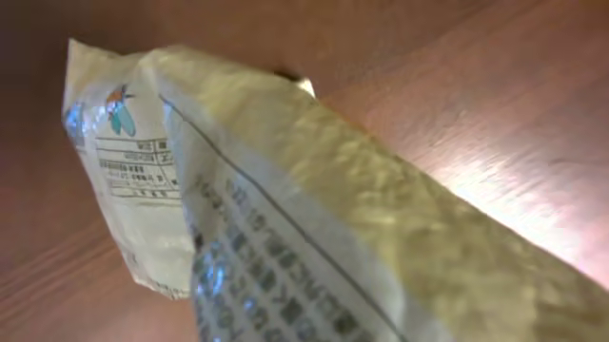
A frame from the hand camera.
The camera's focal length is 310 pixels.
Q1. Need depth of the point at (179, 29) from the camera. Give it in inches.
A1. Approx. 10.0 in

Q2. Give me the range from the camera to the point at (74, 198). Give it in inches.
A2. Approx. 10.9 in

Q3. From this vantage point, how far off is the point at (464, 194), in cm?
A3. Approx. 27.6 cm

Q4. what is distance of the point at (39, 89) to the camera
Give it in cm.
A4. Approx. 26.1 cm

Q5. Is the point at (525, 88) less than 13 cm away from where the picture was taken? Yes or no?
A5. No

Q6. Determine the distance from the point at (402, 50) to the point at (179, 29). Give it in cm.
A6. Approx. 18.5 cm

